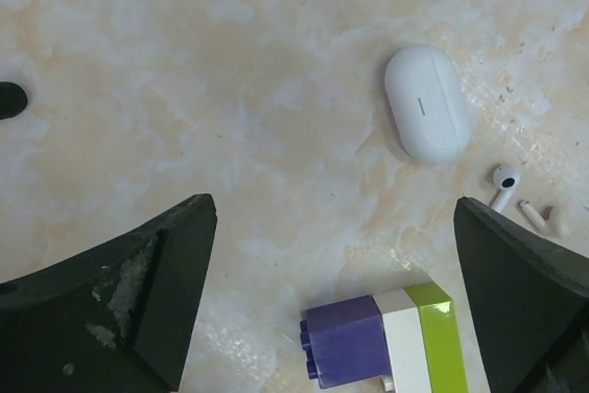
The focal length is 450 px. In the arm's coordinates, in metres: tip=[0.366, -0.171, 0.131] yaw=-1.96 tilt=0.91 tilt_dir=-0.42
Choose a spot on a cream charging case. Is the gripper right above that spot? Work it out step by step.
Cream charging case: at (426, 101)
Going straight down, the gripper lands at: (323, 192)
Gap right in the picture ≈ 0.055 m
Gap up in the picture ≈ 0.050 m
Picture right, in the arm's axes = (cos(yaw), sin(yaw)) = (cos(-1.96), sin(-1.96)) = (-0.379, -0.925)
Picture up, in the arm's axes = (-sin(yaw), cos(yaw)) = (0.925, -0.379)
Move = gap right × picture right + gap up × picture up = 0.055 × (-0.379, -0.925) + 0.050 × (0.925, -0.379) = (0.025, -0.070) m
Goal = tip + move = (0.366, -0.171) + (0.025, -0.070) = (0.391, -0.241) m
Length of the move = √(0.025² + (-0.070)²) = 0.074 m
Lined up (within 0.02 m)? 0.074 ≥ 0.02, so no
